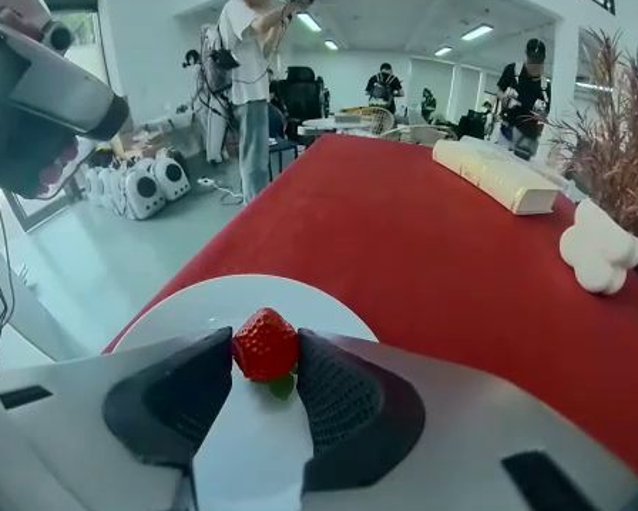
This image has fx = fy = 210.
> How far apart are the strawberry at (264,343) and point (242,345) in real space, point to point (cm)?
1.0 cm or so.
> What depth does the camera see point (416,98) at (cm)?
Looks like 437.7 cm.
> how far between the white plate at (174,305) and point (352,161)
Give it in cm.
It comes to 37.8 cm.
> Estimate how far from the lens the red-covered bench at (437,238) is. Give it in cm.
About 22.4 cm from the camera.
